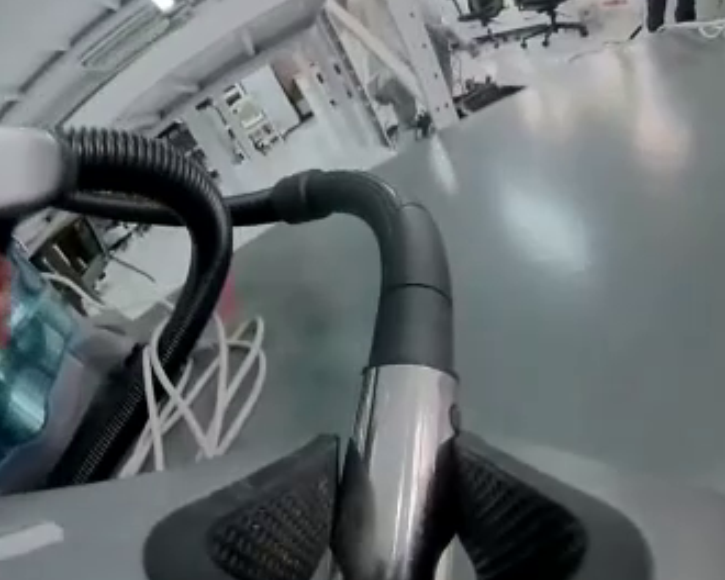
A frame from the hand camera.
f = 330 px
Depth reading at point (662, 45)? A rough figure will do.
Answer:
44 cm.
At what distance from the camera does point (499, 218) appear? A rough figure will do.
Answer:
30 cm.
Tell me the distance from the camera to point (644, 295). A rough figure will do.
Answer:
17 cm.
400 cm — is point (585, 47) closer than that to the camera? (Y/N)
Answer:
Y.
Depth ordering question: point (576, 75) in front of point (655, 104) relative to the camera? (Y/N)
Answer:
N.
So how far away from us is point (638, 143) in this picture? A rough figure will do.
Answer:
27 cm.
How far apart, point to point, are point (638, 143) and point (585, 47)? A rough figure will do.
Answer:
263 cm.
